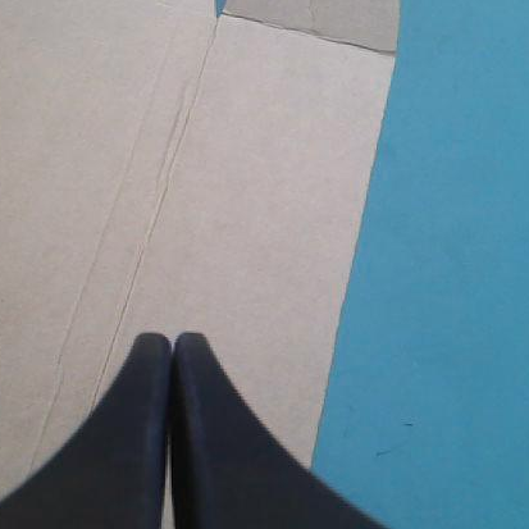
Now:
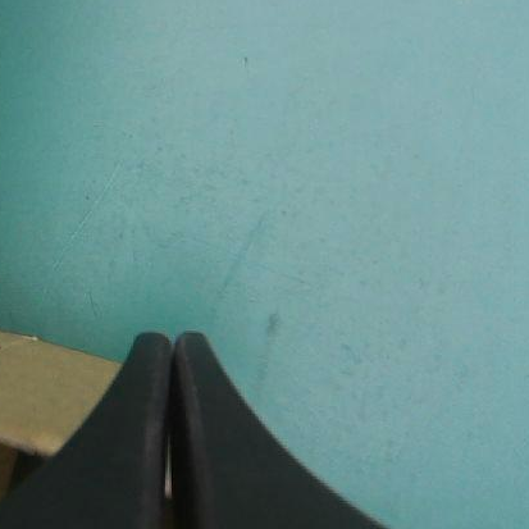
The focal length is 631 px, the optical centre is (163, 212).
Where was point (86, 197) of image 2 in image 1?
out of view
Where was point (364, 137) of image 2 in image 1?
out of view
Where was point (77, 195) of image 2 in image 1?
out of view
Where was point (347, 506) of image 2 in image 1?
on the gripper
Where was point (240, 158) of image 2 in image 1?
out of view
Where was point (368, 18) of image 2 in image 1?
out of view
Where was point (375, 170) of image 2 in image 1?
out of view
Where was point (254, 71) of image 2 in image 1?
out of view
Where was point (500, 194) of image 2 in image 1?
out of view
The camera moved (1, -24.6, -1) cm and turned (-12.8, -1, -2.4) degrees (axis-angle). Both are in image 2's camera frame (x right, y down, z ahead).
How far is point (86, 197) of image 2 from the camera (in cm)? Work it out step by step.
Same point in image 1: out of view, so can't triangulate
Depth ≈ 34.2 cm
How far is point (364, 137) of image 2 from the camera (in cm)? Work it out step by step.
Same point in image 1: out of view, so can't triangulate
Depth ≈ 34.8 cm
